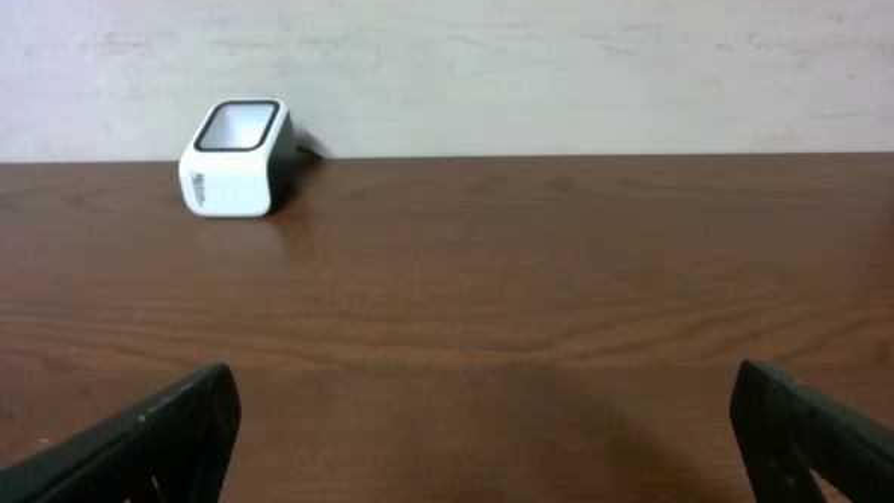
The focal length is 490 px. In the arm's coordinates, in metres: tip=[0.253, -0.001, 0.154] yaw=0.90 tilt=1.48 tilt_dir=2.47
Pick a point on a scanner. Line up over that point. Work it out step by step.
Scanner: pixel (236, 156)
Where the gripper would land: below the picture
Offset right in the picture ≈ -0.235 m
Offset up in the picture ≈ 0.370 m
Picture right, in the arm's axes = (cos(yaw), sin(yaw)) = (cos(0.90), sin(0.90)) = (0.622, 0.783)
Picture up, in the arm's axes = (-sin(yaw), cos(yaw)) = (-0.783, 0.622)
Move = offset right × picture right + offset up × picture up = -0.235 × (0.622, 0.783) + 0.370 × (-0.783, 0.622) = (-0.436, 0.046) m
Target = tip + move = (0.253, -0.001) + (-0.436, 0.046) = (-0.183, 0.045) m
Distance to move = √((-0.436)² + 0.046²) = 0.438 m
Lined up before the move (within 0.02 m)? 0.438 ≥ 0.02, so no
